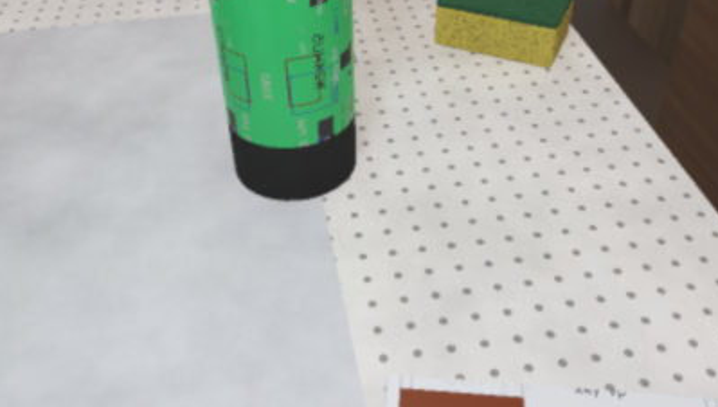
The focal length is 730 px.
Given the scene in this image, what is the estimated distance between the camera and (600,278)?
1.264 ft

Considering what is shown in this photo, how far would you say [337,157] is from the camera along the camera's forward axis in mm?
426

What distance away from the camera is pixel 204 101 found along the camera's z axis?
511mm

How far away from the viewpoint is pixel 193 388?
0.343m

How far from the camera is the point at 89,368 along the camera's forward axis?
0.352 m

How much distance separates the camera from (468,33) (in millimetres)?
544

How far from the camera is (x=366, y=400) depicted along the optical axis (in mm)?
337

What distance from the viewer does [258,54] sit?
0.367 meters

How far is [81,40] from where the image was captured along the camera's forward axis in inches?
22.75
